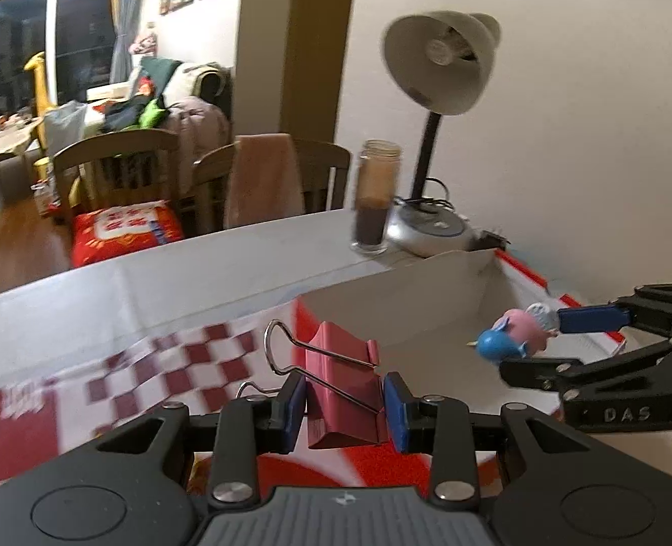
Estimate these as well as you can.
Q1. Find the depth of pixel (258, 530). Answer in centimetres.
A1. 4.7 cm

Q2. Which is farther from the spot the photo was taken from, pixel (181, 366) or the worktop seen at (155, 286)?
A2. the worktop seen at (155, 286)

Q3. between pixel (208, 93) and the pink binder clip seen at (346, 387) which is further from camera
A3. pixel (208, 93)

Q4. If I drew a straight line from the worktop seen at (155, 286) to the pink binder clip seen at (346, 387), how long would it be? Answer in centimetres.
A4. 42.4 cm

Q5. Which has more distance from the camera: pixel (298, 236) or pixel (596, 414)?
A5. pixel (298, 236)

